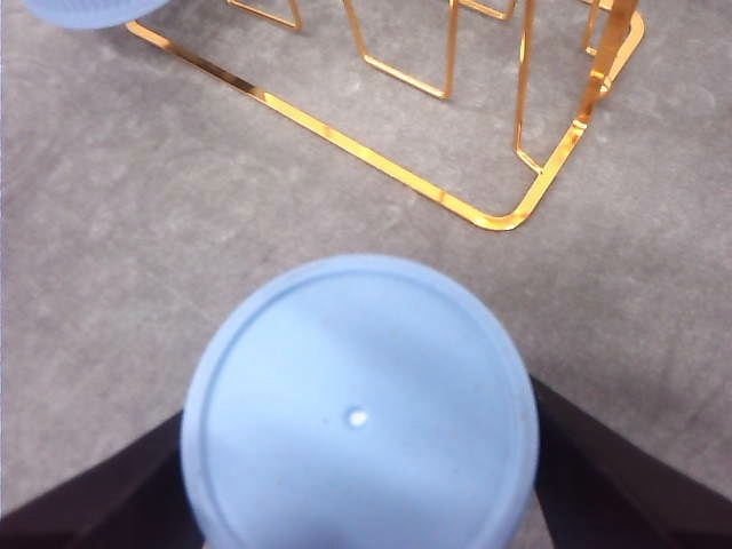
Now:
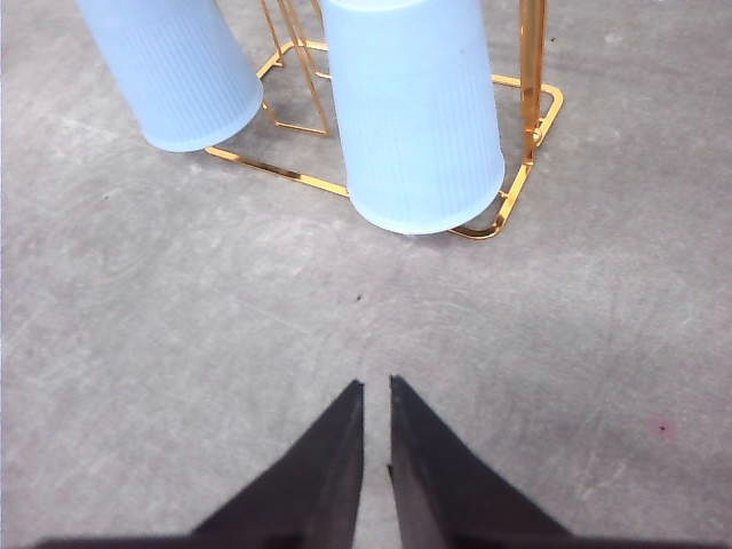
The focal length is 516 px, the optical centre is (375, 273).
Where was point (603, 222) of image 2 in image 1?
[671, 235]
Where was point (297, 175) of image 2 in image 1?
[249, 87]
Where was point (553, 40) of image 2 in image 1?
out of view
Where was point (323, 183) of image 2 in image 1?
[282, 105]
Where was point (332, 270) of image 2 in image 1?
[277, 243]
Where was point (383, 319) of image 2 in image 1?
hidden
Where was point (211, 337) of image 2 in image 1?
[94, 316]
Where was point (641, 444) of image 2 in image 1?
out of view
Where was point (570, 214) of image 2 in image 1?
[626, 214]
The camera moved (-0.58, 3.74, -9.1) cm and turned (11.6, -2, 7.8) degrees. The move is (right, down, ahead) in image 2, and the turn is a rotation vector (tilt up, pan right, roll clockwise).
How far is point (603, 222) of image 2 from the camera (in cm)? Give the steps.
Same point in image 1: (671, 235)
Lens distortion: small
Without the rotation = (671, 235) rotated by (-11.6, 2, -7.8) degrees = (694, 298)
Shift in x = 694 - 603 = 91 px
Pixels from centre = 694 - 375 = 319 px
Depth = (focal length * move right - pixels from centre * move ahead) / shift = (516 * (-0.58) - 319 * (-9.1)) / 91 = (-299.28 - (-2902.9)) / 91 = 2603.62 / 91 = 28.6 cm
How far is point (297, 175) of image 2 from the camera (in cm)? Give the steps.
Same point in image 1: (249, 87)
Lens distortion: small
Without the rotation = (249, 87) rotated by (-11.6, 2, -7.8) degrees = (257, 215)
Shift in x = 257 - 297 = -40 px
Pixels from centre = 257 - 375 = -118 px
Depth = (focal length * move right - pixels from centre * move ahead) / shift = (516 * (-0.58) - (-118) * (-9.1)) / (-40) = (-299.28 - 1073.8) / (-40) = -1373.08 / (-40) = 34.3 cm
